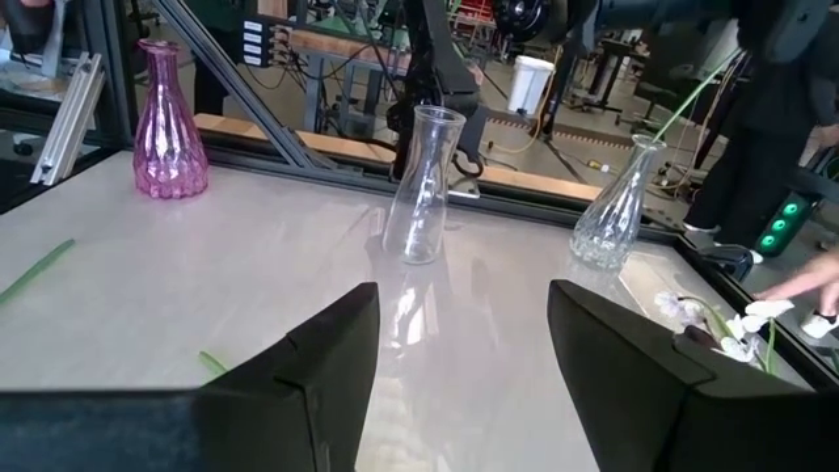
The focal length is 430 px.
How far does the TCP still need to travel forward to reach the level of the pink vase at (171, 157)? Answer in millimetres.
325 millimeters
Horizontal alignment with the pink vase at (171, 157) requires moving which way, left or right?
Left
